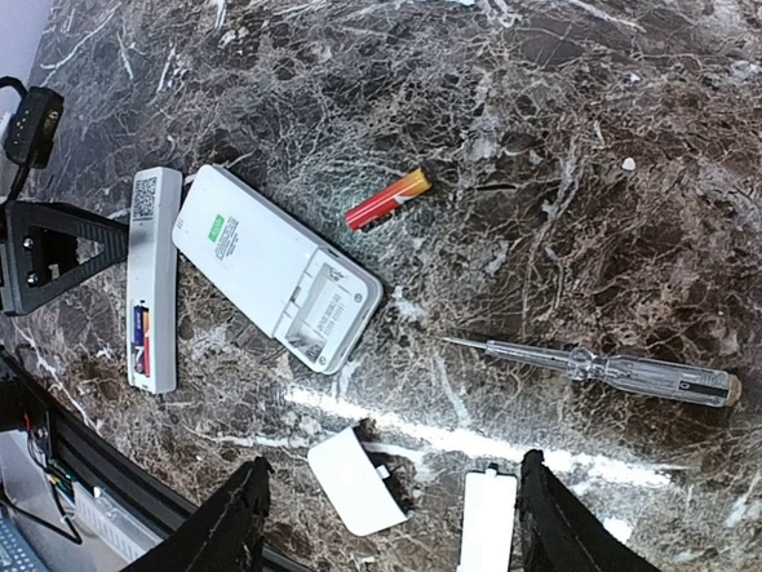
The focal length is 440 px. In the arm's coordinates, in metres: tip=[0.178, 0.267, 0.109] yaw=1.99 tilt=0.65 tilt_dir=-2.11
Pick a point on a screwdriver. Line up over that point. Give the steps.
Screwdriver: at (650, 377)
Going straight down, the gripper lands at: (485, 396)
Gap right in the picture ≈ 0.070 m
Gap up in the picture ≈ 0.012 m
Picture right, in the arm's axes = (cos(yaw), sin(yaw)) = (cos(1.99), sin(1.99)) = (-0.407, 0.913)
Picture up, in the arm's axes = (-sin(yaw), cos(yaw)) = (-0.913, -0.407)
Move = gap right × picture right + gap up × picture up = 0.070 × (-0.407, 0.913) + 0.012 × (-0.913, -0.407) = (-0.039, 0.059) m
New position = tip + move = (0.178, 0.267) + (-0.039, 0.059) = (0.139, 0.326) m
Length of the move = √((-0.039)² + 0.059²) = 0.071 m
Lined up already (within 0.02 m)? 0.071 ≥ 0.02, so no
